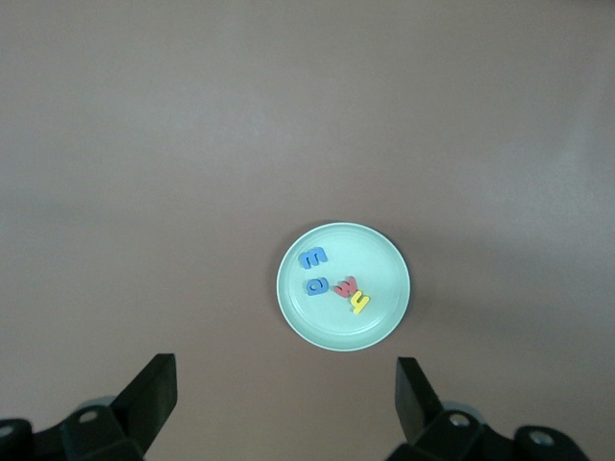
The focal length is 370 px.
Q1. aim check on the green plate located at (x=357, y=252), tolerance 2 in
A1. nope

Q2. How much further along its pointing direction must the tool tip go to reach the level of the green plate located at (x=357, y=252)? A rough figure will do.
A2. 41 cm

